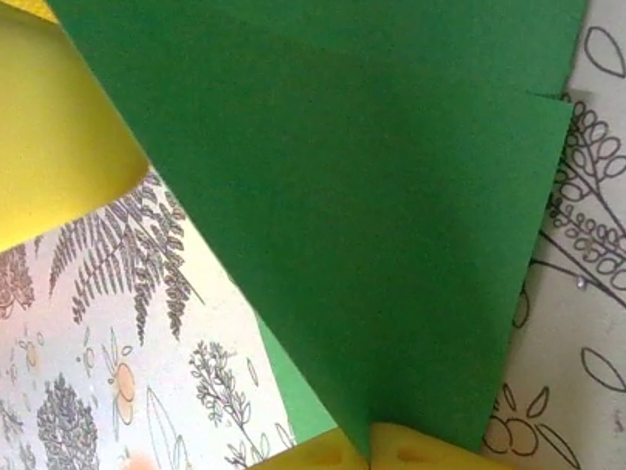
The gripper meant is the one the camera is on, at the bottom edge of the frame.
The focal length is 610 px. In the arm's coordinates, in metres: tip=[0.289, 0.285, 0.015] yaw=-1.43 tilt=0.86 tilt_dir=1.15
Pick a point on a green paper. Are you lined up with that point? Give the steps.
Green paper: pixel (328, 37)
Going straight down, the gripper lands at: (389, 444)
Gap right in the image ≈ 0.010 m (measured parallel to the ground, though from here the point appears left of the landing spot)
Gap up in the image ≈ 0.059 m
Image right, in the arm's axes = (cos(yaw), sin(yaw)) = (cos(-1.43), sin(-1.43)) = (0.140, -0.990)
Image up, in the arm's axes = (-sin(yaw), cos(yaw)) = (0.990, 0.140)
Move = gap right × image right + gap up × image up = 0.010 × (0.140, -0.990) + 0.059 × (0.990, 0.140) = (0.060, -0.002) m
New position = tip + move = (0.289, 0.285) + (0.060, -0.002) = (0.349, 0.283) m
Length of the move = √(0.060² + (-0.002)²) = 0.060 m
Lined up (within 0.02 m)? 0.060 ≥ 0.02, so no
